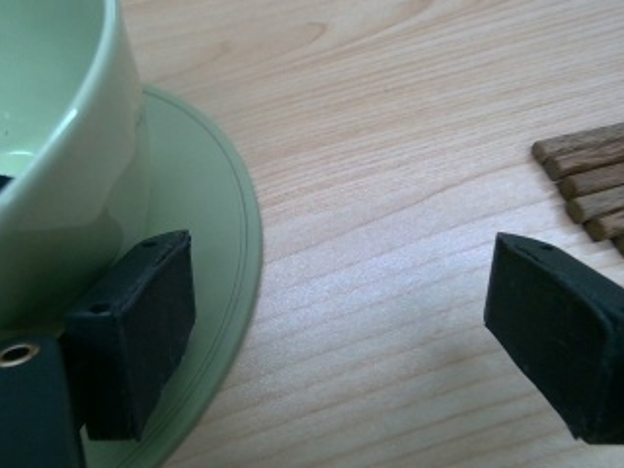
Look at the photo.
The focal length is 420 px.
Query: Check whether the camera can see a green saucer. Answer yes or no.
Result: Yes
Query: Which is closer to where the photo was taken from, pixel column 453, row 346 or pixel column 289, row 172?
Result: Pixel column 453, row 346
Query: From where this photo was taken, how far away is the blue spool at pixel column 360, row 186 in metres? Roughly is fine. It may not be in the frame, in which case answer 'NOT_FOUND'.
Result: NOT_FOUND
